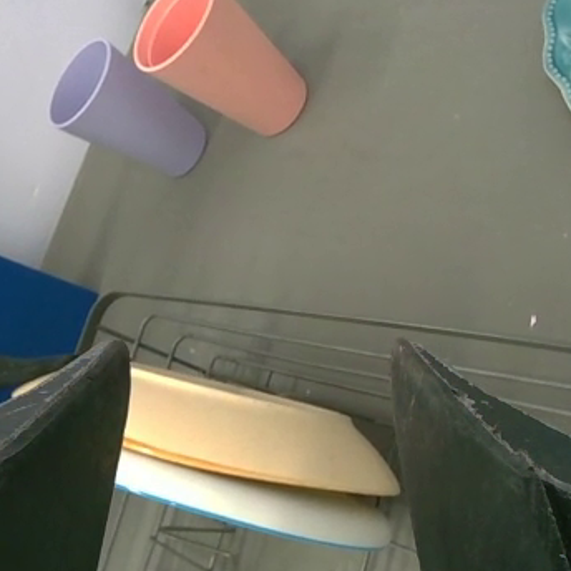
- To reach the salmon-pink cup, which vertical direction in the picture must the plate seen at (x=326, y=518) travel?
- up
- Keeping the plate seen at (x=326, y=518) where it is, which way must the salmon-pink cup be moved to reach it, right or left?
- right
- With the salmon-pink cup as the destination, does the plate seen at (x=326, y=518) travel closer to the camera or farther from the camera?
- farther
